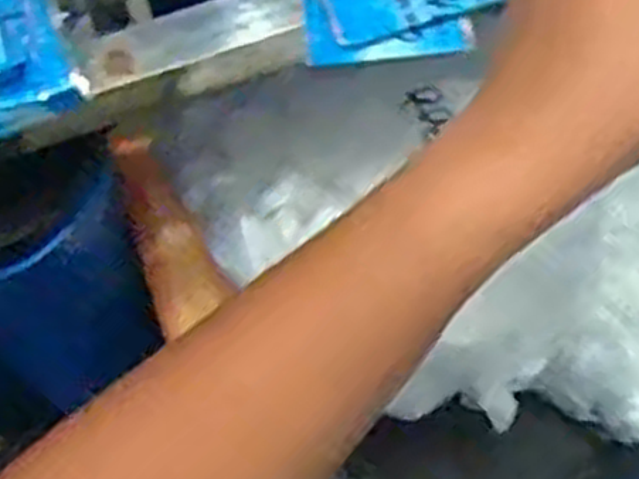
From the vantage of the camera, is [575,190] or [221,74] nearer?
[575,190]

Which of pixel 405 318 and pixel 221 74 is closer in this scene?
pixel 405 318

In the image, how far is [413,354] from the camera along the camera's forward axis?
1.154 ft

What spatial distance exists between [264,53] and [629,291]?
245 mm

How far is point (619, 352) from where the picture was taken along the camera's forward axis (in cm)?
55.5

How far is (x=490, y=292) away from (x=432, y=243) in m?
0.154

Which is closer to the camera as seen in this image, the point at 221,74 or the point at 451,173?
the point at 451,173

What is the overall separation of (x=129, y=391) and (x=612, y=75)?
18.0 centimetres

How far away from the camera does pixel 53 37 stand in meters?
0.410

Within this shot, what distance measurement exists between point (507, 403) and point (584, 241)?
0.085 meters

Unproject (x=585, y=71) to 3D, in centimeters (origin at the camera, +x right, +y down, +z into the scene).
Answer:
(7.8, -4.9, 32.2)

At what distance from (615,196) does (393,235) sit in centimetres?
26.2

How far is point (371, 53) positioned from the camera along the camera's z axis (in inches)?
16.46

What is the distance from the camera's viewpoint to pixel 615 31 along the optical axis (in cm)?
31.9

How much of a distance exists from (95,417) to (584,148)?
0.579 ft

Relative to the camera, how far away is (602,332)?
555 millimetres

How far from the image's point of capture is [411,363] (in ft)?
1.166

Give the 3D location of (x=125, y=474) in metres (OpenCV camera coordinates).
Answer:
(-0.060, 0.073, 0.330)

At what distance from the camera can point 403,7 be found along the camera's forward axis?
16.73 inches

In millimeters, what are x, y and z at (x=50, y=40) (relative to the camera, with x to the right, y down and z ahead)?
(-103, -76, 409)

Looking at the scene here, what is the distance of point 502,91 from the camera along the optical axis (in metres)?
0.335
